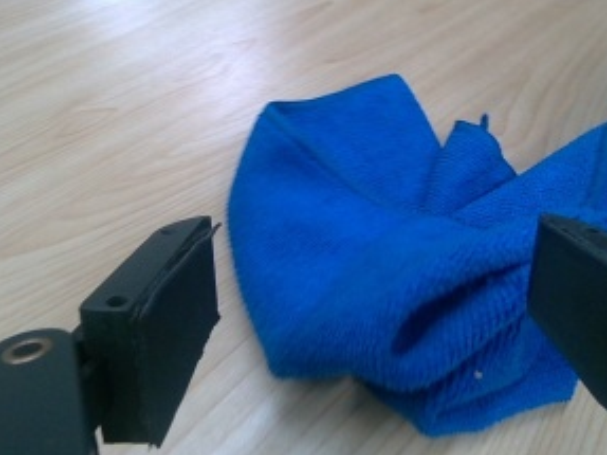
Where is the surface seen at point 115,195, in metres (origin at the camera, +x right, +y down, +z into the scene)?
(-0.086, -0.015, 0.216)

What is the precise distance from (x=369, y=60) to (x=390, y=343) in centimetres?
20.2

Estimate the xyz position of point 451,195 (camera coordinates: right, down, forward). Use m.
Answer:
(0.065, -0.014, 0.199)

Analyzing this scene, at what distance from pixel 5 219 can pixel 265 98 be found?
13.9cm

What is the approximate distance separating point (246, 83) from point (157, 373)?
0.219m

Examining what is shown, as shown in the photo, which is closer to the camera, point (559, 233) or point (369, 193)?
point (559, 233)

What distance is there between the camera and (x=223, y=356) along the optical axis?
0.557 feet

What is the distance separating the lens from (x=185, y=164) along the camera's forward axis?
22.8 centimetres

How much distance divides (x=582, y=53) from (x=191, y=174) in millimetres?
258

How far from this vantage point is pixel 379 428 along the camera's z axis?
0.505ft

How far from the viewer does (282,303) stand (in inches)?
6.53

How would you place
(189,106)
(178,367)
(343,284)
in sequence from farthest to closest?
(189,106), (343,284), (178,367)

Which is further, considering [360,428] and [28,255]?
[28,255]

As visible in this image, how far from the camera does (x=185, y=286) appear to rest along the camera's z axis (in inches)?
3.35

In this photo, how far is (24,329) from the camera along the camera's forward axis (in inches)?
6.97

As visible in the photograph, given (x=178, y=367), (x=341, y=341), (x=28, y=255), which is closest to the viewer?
(x=178, y=367)

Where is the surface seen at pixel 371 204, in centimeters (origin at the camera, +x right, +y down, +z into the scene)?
(2.9, -1.0, 19.7)

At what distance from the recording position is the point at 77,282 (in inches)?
7.43

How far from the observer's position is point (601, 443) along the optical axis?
14.9 cm

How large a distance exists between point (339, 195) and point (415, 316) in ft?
0.249

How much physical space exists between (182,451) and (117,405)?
92 millimetres

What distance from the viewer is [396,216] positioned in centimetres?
19.0

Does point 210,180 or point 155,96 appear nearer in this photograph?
point 210,180
